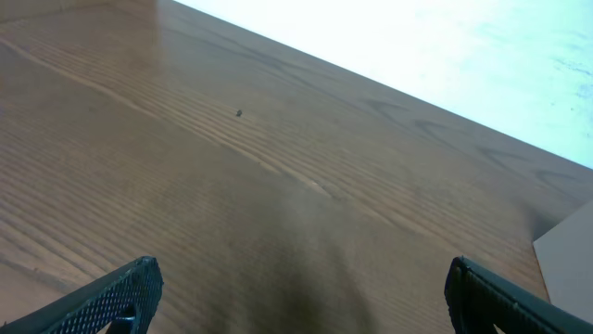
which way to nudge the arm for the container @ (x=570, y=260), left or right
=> right
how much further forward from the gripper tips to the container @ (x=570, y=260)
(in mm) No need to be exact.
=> 156 mm
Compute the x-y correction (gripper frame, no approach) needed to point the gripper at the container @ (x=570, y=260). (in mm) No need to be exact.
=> right: 270 mm, down: 141 mm
